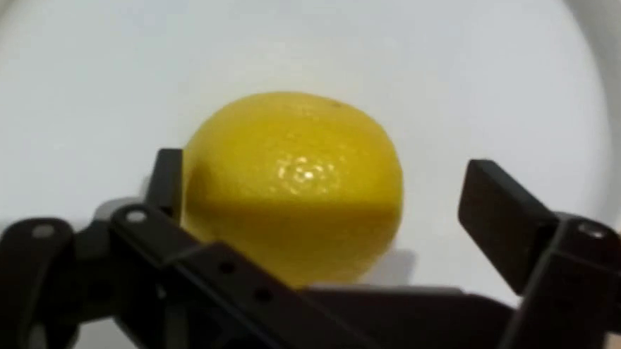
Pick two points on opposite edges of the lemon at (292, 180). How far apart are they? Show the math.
True size ≈ 7.2 cm
Opposite edges: (196, 131), (395, 234)
Size in pixels = √((395 − 196)² + (234 − 131)²) = 224 px
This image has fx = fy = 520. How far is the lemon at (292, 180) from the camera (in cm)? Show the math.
Depth = focal length × true size ÷ size in pixels = 520 × 7.2 ÷ 224 = 16.7 cm
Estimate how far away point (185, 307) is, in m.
0.094
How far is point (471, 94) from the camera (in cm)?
19.1
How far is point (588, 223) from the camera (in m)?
0.119
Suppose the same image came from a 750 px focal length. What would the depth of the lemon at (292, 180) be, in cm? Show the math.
Depth = focal length × true size ÷ size in pixels = 750 × 7.2 ÷ 224 = 24.1 cm
